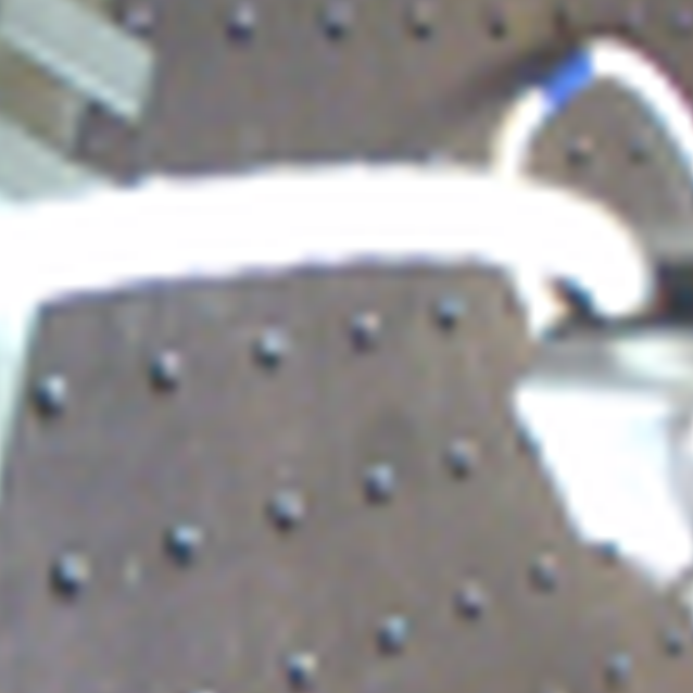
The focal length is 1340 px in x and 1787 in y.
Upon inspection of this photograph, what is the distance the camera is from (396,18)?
0.299m

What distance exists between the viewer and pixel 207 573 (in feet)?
0.864

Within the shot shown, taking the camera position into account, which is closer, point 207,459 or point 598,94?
point 207,459

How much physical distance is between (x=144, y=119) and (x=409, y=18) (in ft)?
0.253

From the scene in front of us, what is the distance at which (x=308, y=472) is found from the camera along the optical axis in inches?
11.03

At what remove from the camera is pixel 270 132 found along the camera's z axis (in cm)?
27.7

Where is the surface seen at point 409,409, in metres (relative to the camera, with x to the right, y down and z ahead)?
(0.014, 0.011, 0.299)

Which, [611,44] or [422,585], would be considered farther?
[611,44]

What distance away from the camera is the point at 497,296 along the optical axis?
318 millimetres

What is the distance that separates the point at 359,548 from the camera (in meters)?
0.288

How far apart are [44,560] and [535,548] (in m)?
0.131

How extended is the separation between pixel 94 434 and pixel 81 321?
0.016 m

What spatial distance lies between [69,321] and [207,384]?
0.032 metres

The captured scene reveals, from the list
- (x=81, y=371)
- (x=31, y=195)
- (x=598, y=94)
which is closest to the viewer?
(x=31, y=195)

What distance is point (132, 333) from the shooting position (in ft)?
0.836

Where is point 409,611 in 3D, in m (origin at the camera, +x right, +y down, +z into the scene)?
(0.014, 0.044, 0.297)

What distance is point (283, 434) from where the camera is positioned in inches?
10.87

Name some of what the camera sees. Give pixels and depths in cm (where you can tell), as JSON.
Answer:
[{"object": "clip", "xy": [6, 144], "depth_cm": 21.0}, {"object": "cable", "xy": [207, 245]}]
